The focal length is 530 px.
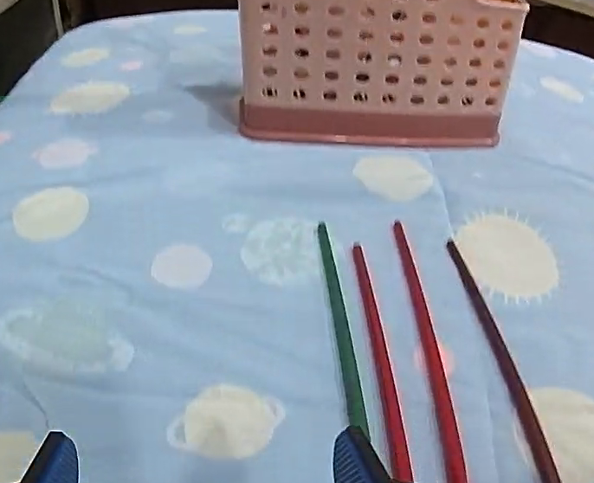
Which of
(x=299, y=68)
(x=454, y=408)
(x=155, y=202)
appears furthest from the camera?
(x=299, y=68)

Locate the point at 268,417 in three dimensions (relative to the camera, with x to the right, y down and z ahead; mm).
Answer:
(-10, 69, 203)

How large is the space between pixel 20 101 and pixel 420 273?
0.34m

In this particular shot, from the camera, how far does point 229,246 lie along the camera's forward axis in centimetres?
27.1

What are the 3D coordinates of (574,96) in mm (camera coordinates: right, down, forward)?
(277, -146, 462)

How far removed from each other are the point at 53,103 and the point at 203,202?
0.18 meters

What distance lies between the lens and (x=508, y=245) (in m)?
0.29

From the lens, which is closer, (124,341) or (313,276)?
(124,341)

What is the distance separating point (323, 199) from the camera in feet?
1.00

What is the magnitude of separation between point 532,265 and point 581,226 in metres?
0.06

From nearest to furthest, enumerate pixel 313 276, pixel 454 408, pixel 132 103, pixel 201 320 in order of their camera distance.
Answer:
pixel 454 408 < pixel 201 320 < pixel 313 276 < pixel 132 103

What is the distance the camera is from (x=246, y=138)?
0.35 metres

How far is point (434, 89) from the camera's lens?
332 mm

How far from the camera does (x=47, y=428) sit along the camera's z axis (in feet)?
0.61

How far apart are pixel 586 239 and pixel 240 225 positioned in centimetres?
21.3

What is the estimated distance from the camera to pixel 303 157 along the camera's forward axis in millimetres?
335

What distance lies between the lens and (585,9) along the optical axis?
2.352 feet

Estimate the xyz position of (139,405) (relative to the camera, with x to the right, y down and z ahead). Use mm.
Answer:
(-62, 66, 200)

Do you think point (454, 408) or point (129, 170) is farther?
point (129, 170)

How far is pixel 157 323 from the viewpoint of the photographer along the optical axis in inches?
9.11

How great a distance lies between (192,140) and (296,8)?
0.365ft

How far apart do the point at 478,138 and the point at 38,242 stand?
0.976 feet

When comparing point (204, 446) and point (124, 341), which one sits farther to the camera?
point (124, 341)
